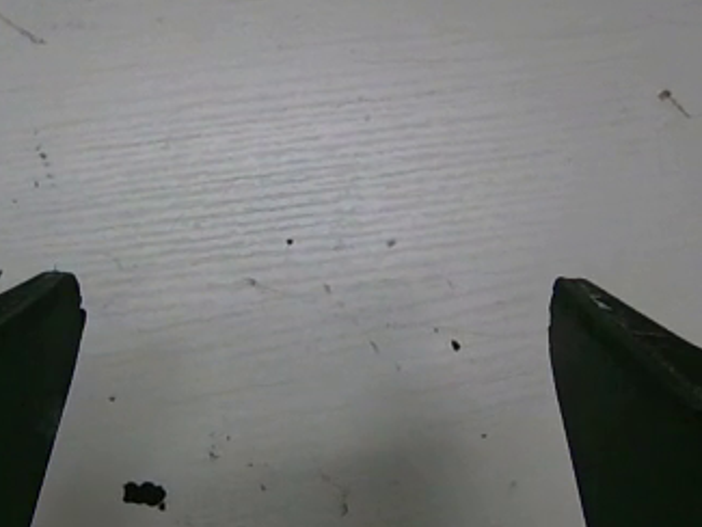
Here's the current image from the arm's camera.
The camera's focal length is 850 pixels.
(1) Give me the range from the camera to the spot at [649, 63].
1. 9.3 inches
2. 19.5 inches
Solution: 1
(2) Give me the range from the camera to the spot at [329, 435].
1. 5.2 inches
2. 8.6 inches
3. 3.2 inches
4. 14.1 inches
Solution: 2
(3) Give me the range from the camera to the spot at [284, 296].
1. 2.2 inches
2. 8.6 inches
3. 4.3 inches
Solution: 2
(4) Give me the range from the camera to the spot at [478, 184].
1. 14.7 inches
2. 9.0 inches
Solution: 2
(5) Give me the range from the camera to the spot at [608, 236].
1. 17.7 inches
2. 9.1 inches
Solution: 2
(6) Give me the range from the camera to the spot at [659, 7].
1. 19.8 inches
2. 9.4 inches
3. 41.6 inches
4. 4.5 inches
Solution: 2
